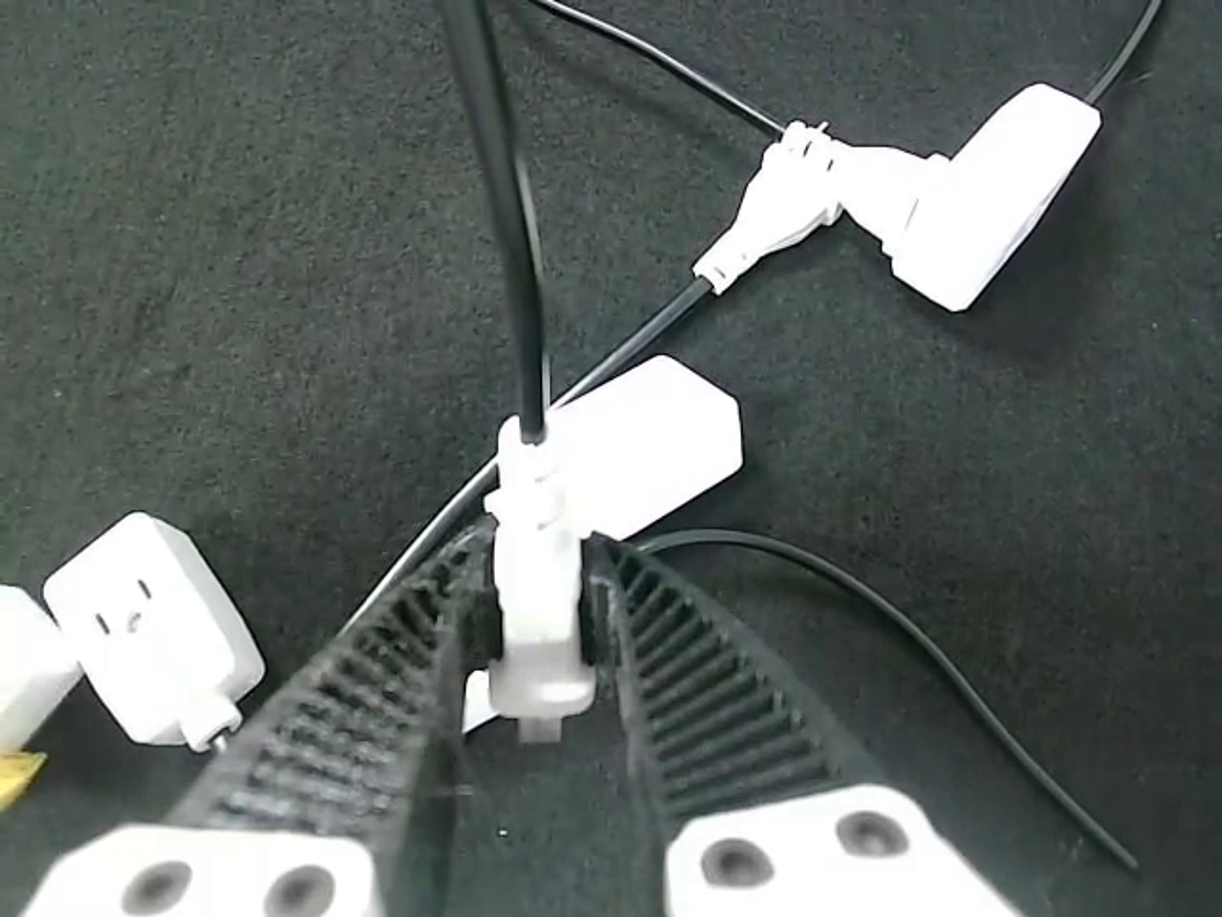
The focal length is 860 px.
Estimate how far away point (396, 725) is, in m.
0.092
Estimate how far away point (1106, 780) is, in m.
0.175
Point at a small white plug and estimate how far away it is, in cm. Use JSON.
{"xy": [791, 201], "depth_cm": 21.0}
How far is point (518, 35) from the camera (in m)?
0.254
